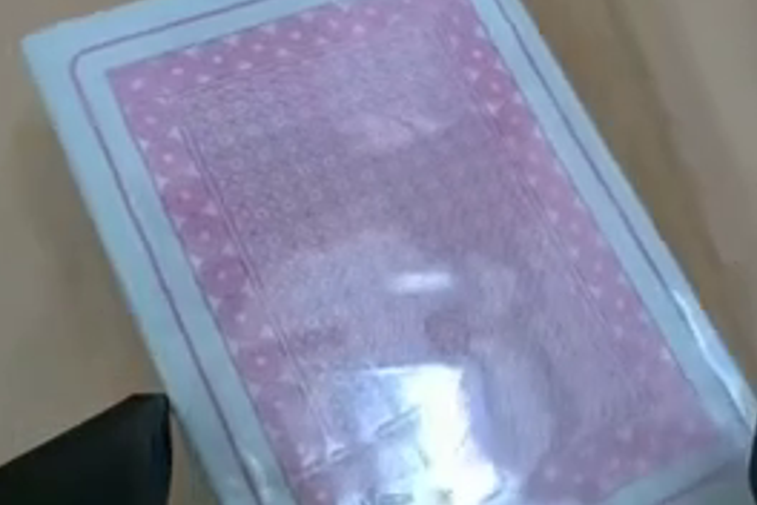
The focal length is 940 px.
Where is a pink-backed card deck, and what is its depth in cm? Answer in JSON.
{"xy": [465, 403], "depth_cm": 11.1}
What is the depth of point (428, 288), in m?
0.114
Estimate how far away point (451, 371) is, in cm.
11.2
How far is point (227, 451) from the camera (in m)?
0.105
